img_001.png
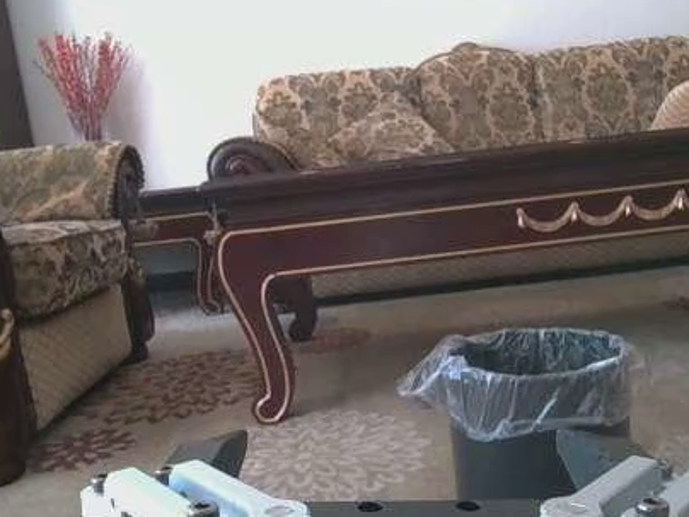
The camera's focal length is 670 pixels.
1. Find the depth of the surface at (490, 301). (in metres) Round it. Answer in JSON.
{"estimate_m": 2.3}
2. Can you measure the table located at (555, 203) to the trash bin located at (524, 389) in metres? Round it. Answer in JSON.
{"estimate_m": 0.7}
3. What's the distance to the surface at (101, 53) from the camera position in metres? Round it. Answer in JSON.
{"estimate_m": 3.3}
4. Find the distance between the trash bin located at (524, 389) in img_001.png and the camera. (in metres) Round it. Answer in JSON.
{"estimate_m": 0.7}
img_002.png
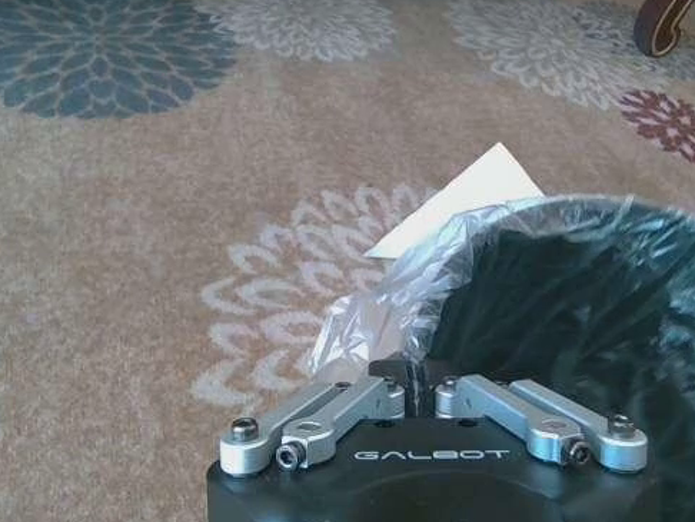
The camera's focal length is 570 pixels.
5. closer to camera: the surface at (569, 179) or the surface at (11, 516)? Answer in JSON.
{"estimate": "surface at (11, 516)"}
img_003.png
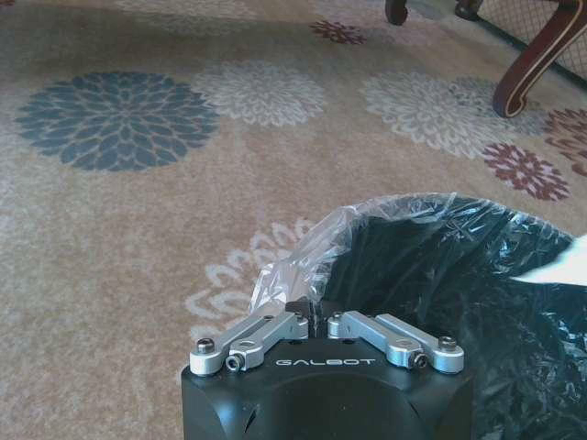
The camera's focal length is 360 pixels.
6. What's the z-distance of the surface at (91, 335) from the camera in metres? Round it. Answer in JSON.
{"estimate_m": 0.4}
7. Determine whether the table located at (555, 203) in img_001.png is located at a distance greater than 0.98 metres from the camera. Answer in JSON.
{"estimate": true}
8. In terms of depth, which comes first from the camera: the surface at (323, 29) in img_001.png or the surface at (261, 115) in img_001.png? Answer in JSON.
{"estimate": "surface at (261, 115) in img_001.png"}
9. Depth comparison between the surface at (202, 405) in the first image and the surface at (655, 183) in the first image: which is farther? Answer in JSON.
{"estimate": "surface at (202, 405) in the first image"}
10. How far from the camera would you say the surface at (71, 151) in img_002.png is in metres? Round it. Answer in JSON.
{"estimate_m": 0.6}
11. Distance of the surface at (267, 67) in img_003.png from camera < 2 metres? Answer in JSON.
{"estimate": true}
